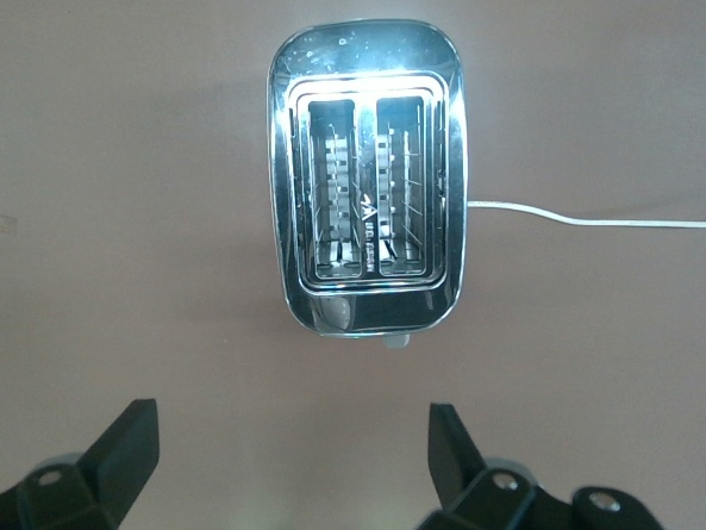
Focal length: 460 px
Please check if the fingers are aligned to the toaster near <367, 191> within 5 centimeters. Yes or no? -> No
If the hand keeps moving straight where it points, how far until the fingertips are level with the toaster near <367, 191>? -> 21.0 centimeters
